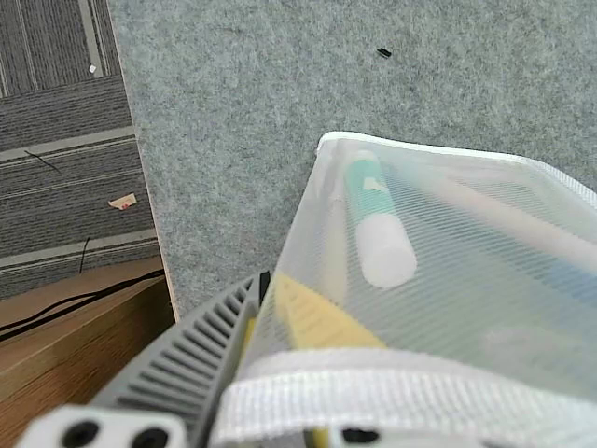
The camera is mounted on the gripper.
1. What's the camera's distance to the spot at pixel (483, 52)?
24.8 cm, roughly.
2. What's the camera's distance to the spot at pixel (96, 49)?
106.0 cm, roughly.
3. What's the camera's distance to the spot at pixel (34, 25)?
106.2 cm, roughly.
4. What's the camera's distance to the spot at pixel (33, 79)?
107.7 cm, roughly.
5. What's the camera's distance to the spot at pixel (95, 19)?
105.3 cm, roughly.
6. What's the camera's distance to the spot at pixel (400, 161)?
21.9 cm, roughly.
